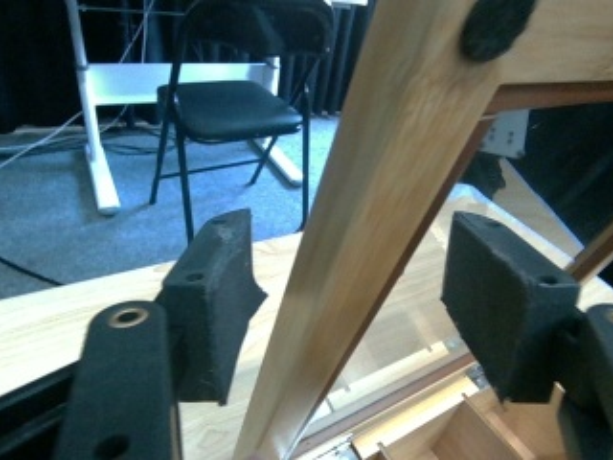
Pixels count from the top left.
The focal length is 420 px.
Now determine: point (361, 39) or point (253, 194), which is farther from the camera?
Point (361, 39).
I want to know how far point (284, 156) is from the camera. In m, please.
About 1.82 m.
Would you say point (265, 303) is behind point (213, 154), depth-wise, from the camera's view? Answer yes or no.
No.
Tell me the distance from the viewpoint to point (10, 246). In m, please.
About 1.26 m.
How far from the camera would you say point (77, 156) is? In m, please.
About 1.71 m.
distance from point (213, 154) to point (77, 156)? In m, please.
About 0.54 m.
